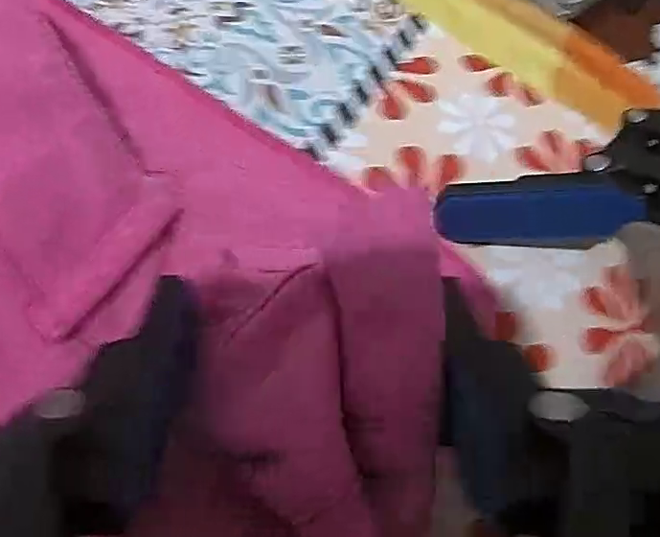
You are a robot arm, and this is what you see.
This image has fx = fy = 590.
point column 493, row 344 vs point column 80, row 53 nearer: point column 493, row 344
camera depth of point column 211, row 183 (centimeters): 15.5
farther object (point column 445, row 229 | point column 13, row 9): point column 445, row 229
measured depth of point column 227, row 53 (centimeters): 18.2
point column 445, row 229 to point column 227, row 53 dist (centimeters): 9.1
point column 504, row 95 depth (centimeters): 19.8
